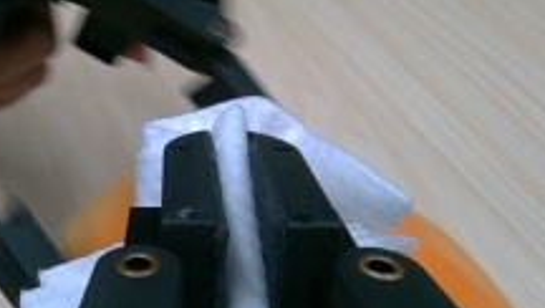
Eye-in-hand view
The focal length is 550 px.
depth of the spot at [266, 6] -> 36.7 cm
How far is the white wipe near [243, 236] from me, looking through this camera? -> 9.2 cm
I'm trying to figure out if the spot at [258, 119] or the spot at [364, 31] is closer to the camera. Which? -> the spot at [258, 119]
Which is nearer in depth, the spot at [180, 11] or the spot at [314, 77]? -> the spot at [180, 11]
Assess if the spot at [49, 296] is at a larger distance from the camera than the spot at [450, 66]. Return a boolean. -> false
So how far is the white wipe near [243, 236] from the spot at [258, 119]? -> 4.8 cm
